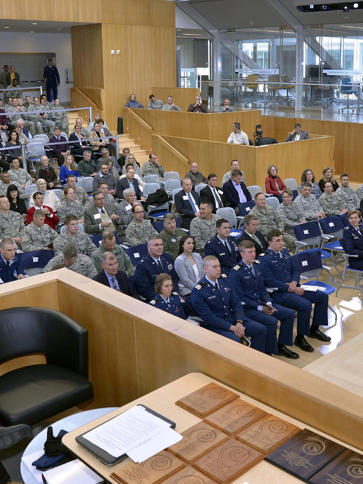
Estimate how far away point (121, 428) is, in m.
2.291
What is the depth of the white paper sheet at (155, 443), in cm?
221.5
